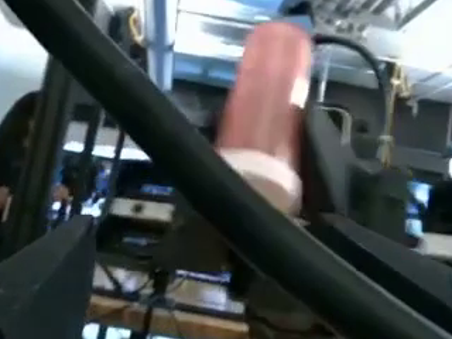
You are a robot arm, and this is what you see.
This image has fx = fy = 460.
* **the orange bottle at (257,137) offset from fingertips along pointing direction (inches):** 1
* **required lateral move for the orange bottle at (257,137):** right
